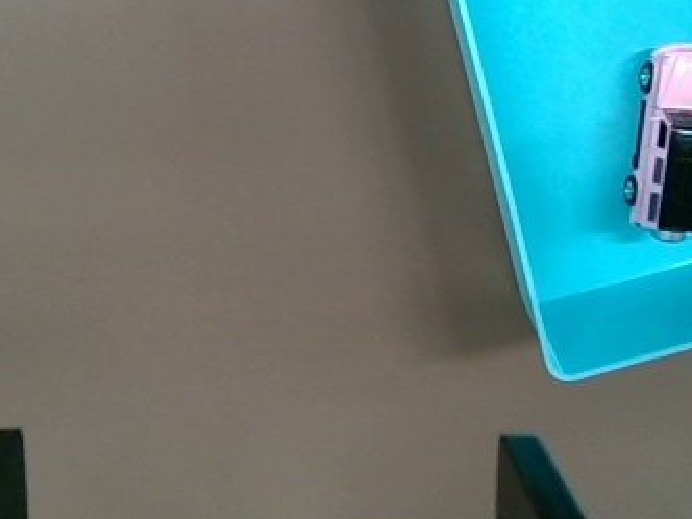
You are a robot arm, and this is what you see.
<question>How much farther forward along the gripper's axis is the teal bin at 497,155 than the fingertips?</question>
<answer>About 12.7 inches, forward only.</answer>
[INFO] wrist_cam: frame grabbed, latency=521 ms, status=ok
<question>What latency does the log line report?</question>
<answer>521 ms</answer>
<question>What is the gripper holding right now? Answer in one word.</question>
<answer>Nothing</answer>
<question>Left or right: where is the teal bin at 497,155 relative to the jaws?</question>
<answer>Looks like right.</answer>
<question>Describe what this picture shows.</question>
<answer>A pink toy car with a black roof sits in a bright blue bin on a plain brownish-grey surface, with two dark gripper fingers showing at the bottom edge.</answer>
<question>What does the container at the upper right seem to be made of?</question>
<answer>Plastic, by the look of it</answer>
